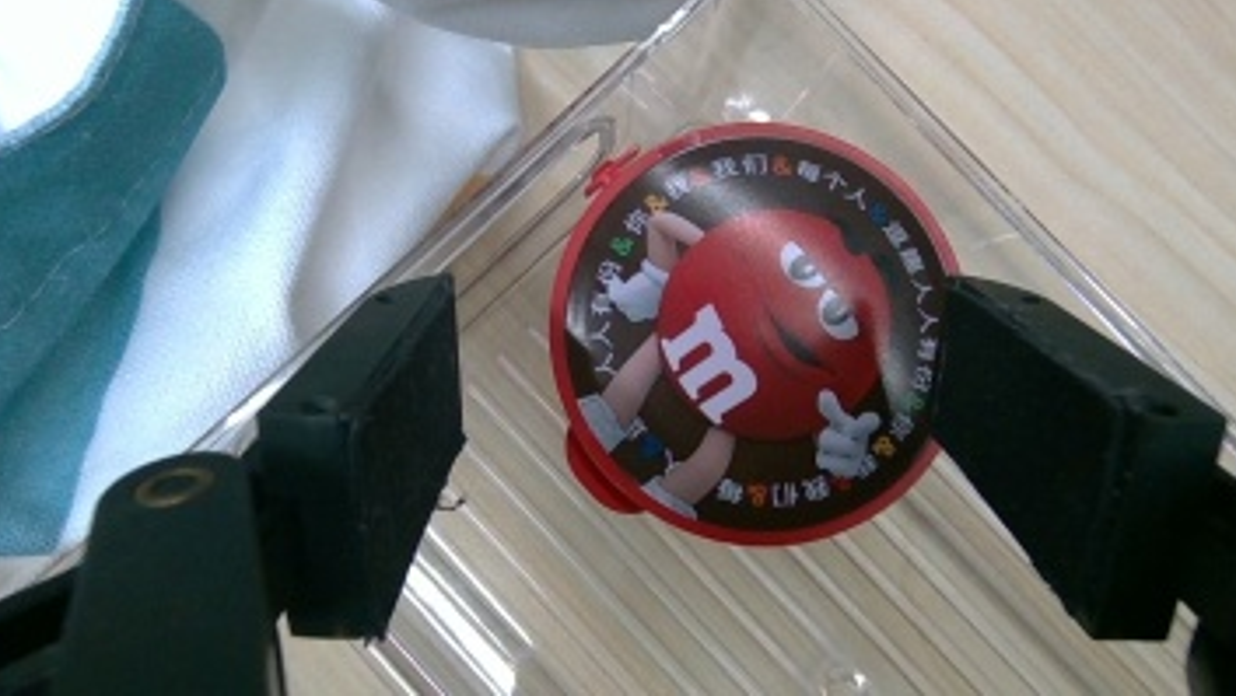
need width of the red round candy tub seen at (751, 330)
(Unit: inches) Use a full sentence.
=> The red round candy tub seen at (751, 330) measures 2.1in across.
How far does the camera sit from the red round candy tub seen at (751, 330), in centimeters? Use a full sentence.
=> The red round candy tub seen at (751, 330) sits 11.1cm from the camera.
